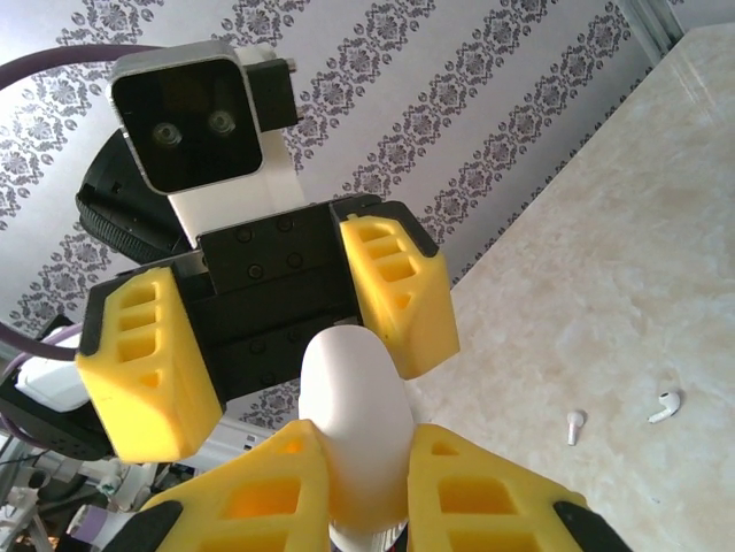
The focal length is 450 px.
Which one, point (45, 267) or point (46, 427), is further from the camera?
point (45, 267)

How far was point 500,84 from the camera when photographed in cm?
71.5

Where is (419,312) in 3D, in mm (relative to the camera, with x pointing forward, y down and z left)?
(127, 9, -15)

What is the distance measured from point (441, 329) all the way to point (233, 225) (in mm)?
91

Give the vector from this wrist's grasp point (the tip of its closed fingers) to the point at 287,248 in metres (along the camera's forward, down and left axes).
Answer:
(0.085, -0.048, 0.032)

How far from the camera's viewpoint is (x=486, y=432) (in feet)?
1.733

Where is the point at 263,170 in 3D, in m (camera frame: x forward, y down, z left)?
(0.174, -0.043, 0.040)

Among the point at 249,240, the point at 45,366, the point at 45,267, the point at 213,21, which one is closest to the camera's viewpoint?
the point at 249,240

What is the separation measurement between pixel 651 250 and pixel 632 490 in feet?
0.858

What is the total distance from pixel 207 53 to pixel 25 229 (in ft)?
2.167

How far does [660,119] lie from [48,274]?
90.2cm

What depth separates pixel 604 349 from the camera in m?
0.474

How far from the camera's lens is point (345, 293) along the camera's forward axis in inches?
7.31

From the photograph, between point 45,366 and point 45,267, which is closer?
point 45,366

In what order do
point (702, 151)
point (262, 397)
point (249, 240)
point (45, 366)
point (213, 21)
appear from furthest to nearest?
1. point (262, 397)
2. point (213, 21)
3. point (702, 151)
4. point (45, 366)
5. point (249, 240)

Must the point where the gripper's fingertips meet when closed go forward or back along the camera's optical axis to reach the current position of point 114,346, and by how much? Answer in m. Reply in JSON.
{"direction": "forward", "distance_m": 0.026}

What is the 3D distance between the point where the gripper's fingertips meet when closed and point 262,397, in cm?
78.7

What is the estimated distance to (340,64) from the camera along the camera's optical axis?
65.5 centimetres

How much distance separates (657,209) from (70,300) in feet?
2.692

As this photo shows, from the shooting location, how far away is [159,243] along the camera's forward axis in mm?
249

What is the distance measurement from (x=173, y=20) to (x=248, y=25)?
0.096 meters

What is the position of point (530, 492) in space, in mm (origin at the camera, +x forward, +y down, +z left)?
(65, 31, -23)

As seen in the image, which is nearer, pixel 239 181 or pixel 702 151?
pixel 239 181

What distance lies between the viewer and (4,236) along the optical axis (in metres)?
0.634

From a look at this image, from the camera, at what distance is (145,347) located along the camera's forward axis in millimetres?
124

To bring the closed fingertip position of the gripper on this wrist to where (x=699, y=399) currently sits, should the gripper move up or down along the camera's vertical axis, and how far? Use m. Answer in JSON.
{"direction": "down", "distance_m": 0.065}

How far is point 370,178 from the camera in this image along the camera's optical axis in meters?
0.727
